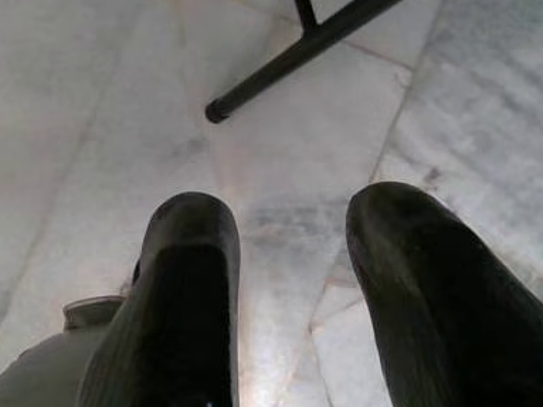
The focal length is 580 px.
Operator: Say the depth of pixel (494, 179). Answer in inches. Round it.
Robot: 27
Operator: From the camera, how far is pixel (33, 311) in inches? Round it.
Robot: 25
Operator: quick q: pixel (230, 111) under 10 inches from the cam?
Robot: No.
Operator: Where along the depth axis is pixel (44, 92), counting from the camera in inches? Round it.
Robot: 25
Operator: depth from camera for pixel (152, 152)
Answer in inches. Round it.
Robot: 25
